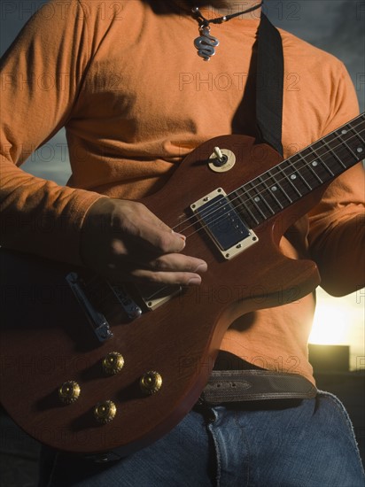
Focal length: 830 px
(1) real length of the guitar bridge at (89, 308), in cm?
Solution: Approx. 9.6 cm
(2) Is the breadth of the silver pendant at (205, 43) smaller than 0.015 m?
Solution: No
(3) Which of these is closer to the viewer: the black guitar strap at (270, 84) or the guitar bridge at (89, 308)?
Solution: The guitar bridge
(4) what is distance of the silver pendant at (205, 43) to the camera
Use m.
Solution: Approx. 1.224 m
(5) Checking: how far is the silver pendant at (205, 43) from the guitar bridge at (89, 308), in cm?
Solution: Approx. 44.1 cm
